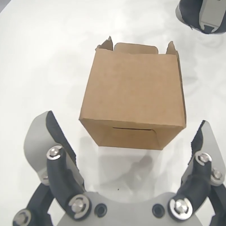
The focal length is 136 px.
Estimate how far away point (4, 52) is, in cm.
24.2
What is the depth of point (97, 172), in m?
0.154
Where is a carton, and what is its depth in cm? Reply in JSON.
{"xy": [134, 91], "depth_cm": 9.9}
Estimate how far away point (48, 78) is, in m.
0.216
